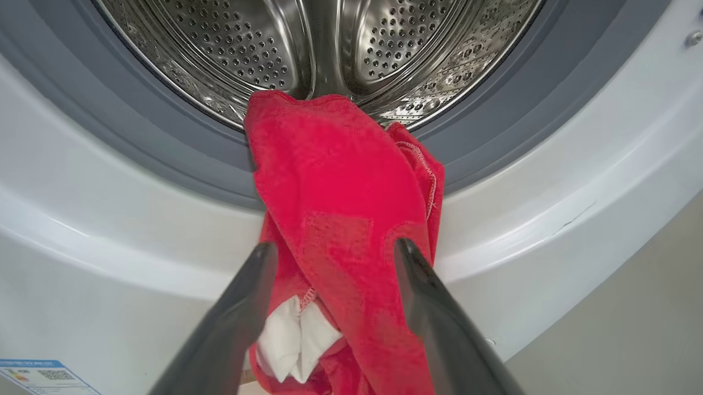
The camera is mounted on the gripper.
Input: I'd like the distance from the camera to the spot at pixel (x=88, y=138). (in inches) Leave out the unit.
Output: 5.1
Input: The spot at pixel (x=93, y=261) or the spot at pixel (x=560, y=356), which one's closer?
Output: spot at pixel (x=93, y=261)
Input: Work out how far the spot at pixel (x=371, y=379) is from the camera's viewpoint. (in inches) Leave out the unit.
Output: 6.7
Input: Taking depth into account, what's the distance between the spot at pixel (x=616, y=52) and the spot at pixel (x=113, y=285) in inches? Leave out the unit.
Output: 11.9
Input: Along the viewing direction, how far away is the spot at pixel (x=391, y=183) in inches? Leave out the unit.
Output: 6.4
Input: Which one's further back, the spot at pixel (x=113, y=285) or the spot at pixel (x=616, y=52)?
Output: spot at pixel (x=113, y=285)
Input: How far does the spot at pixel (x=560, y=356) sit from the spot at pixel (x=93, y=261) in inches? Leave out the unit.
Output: 22.3
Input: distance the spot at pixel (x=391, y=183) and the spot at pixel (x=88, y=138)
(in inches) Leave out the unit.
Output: 5.7
